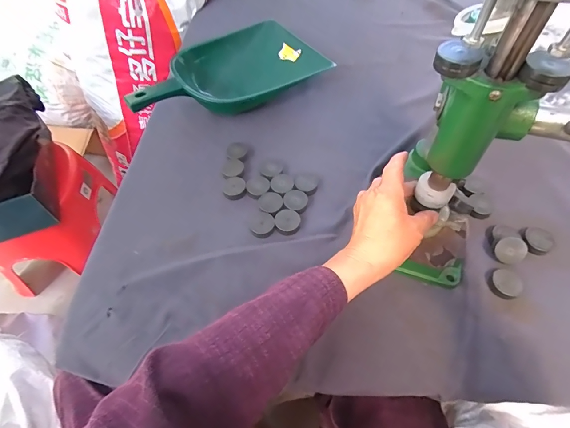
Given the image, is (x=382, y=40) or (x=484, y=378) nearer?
(x=484, y=378)

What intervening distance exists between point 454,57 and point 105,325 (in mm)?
430

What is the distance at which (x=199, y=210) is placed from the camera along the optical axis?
469 millimetres

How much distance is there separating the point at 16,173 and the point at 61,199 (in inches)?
5.63

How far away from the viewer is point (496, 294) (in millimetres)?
398

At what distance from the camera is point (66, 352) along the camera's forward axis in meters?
0.363

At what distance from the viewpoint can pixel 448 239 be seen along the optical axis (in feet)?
1.321

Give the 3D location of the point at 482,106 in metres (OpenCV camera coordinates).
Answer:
(0.158, -0.086, 0.278)

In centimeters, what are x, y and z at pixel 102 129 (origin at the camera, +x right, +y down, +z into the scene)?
(-51.0, -23.5, 93.6)

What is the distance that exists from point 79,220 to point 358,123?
69.3 cm

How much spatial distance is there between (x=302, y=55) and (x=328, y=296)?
455mm

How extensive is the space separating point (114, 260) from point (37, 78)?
0.930 m

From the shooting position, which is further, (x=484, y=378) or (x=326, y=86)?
(x=326, y=86)

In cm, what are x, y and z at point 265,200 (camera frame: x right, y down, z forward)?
(-2.8, -1.8, 46.3)

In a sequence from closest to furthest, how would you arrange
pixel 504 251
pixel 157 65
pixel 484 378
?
pixel 484 378
pixel 504 251
pixel 157 65

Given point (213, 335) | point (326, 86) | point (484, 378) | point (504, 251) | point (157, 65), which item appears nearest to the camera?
point (213, 335)

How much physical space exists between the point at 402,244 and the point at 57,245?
2.730 ft

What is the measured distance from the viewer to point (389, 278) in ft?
1.351

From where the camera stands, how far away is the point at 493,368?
1.170 feet

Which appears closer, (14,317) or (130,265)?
(130,265)

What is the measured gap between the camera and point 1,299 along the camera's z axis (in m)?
0.931

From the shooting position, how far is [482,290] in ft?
1.308

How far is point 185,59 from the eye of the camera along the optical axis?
21.87 inches
